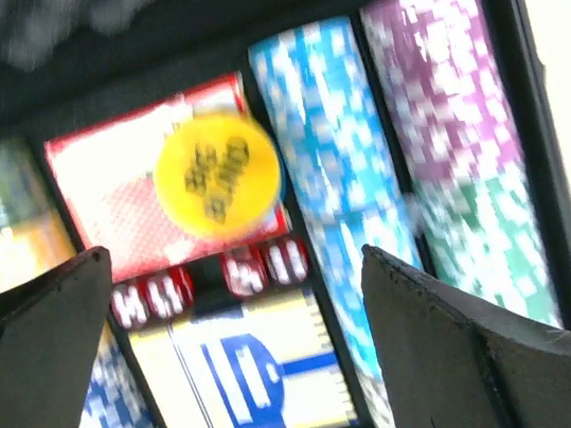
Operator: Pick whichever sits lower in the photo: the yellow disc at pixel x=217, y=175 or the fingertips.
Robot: The fingertips.
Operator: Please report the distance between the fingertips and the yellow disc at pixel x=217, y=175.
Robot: 43 millimetres.
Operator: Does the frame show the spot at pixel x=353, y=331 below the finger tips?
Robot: Yes.
